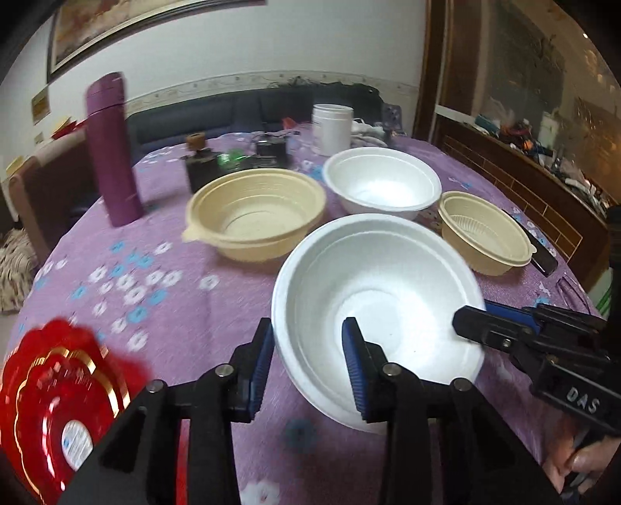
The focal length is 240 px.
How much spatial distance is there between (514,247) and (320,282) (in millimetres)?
294

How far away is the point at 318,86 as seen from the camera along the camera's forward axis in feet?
4.169

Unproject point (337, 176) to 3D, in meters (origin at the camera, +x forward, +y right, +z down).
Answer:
(0.300, 0.037, -0.113)

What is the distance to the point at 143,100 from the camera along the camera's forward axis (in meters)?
1.099

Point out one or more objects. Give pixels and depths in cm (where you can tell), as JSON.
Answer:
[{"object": "white foam bowl", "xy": [379, 311], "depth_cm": 16.0}, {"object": "red plate", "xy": [58, 420]}, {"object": "purple tablecloth", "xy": [163, 272], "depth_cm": 21.7}]

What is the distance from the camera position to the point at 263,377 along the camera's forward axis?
0.086 metres

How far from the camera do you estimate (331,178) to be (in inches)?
11.14

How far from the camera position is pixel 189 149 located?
31.0 cm

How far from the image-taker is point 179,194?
340mm

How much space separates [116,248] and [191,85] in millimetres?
1602

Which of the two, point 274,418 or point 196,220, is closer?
point 274,418

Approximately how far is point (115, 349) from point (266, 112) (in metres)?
1.449

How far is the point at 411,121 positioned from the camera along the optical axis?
1588 mm

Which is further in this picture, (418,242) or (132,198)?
(132,198)

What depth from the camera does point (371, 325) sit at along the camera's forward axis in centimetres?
15.6

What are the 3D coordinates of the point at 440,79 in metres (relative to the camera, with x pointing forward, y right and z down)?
(1.079, 0.890, -1.238)

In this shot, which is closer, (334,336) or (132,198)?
(334,336)

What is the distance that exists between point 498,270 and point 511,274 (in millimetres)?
61
